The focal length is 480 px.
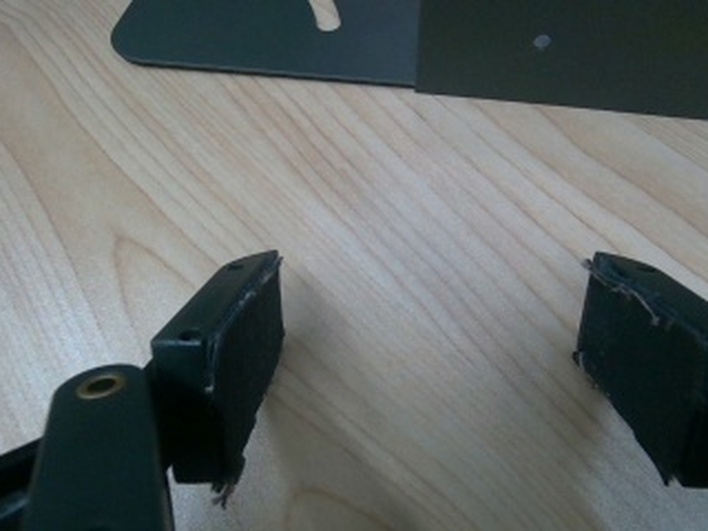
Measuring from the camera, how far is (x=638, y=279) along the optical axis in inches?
2.88

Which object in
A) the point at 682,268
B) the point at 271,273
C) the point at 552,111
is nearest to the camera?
the point at 271,273

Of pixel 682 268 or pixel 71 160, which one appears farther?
pixel 71 160

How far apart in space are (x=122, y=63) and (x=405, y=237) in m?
0.110

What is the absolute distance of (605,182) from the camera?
12.3 centimetres

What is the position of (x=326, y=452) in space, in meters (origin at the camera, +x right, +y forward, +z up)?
(-0.005, 0.095, -0.037)

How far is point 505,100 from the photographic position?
14.0 cm

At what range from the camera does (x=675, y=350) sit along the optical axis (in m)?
0.061

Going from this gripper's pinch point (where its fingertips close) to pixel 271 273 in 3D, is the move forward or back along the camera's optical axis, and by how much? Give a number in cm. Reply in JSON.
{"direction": "back", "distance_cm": 2.5}

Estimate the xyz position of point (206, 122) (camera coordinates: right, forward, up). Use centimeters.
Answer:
(-4.2, 14.2, 4.1)

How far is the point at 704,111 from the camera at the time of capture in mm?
131

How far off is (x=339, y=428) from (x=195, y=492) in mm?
29

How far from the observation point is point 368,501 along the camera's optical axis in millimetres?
91

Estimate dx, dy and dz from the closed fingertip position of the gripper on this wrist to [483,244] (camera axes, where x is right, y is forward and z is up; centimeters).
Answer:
(1.6, 0.5, 1.2)

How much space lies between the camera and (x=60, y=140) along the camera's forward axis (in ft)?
0.464

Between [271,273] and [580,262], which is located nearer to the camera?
[271,273]

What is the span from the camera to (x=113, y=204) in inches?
5.08

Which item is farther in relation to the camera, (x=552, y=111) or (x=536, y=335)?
(x=552, y=111)

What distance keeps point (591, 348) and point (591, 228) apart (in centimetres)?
3.8

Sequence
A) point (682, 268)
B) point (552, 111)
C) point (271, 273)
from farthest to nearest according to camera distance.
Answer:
1. point (552, 111)
2. point (682, 268)
3. point (271, 273)

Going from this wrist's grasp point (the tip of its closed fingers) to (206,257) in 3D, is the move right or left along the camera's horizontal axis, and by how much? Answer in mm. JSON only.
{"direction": "left", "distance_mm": 51}

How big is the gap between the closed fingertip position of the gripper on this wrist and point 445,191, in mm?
30

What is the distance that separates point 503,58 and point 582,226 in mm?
51

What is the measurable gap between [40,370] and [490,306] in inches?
3.92

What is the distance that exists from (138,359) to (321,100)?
0.285 feet

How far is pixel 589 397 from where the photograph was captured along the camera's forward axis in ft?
0.318

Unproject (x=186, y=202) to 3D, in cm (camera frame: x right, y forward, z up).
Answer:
(-4.3, 12.8, 1.6)
